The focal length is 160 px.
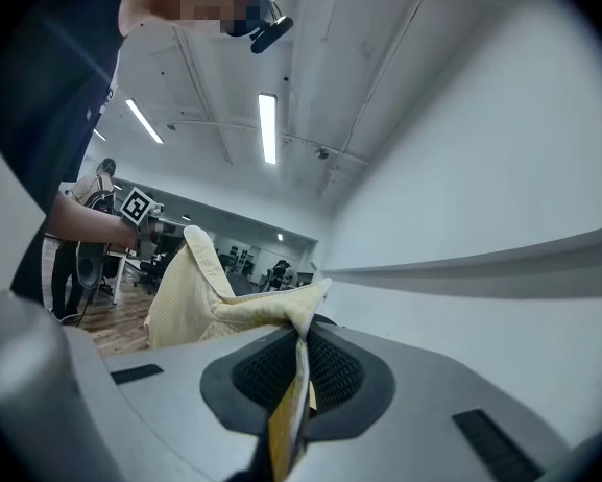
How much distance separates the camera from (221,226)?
17.615 feet

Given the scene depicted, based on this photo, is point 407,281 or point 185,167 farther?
point 185,167

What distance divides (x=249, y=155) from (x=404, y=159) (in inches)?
121.36

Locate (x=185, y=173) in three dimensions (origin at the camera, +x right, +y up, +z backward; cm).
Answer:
(-306.9, 179.4, -351.9)

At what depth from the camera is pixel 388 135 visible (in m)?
1.526

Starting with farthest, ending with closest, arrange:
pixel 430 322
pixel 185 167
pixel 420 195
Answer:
pixel 185 167 → pixel 420 195 → pixel 430 322

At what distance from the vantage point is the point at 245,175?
366.6 cm

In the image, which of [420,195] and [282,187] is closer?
[420,195]

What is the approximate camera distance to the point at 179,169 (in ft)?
11.542

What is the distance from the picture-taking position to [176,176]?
3.486 metres

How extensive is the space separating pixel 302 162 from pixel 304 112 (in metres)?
1.048

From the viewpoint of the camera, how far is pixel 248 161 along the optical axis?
3377 mm

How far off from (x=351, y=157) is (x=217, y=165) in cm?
334.5

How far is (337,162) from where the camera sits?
2.162 metres

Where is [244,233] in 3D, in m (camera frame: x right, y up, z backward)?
(-1.968, 0.278, -5.373)

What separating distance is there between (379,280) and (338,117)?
6.657ft

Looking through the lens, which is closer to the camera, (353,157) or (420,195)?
(420,195)

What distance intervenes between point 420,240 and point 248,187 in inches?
144.90

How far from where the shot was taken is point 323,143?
7.360 ft

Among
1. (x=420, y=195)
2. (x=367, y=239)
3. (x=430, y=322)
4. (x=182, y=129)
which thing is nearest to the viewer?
(x=430, y=322)

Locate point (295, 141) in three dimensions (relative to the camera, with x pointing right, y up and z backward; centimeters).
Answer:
(-9.3, 159.5, -230.4)

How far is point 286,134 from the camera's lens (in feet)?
6.833

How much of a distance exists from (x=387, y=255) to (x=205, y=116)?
3651 millimetres
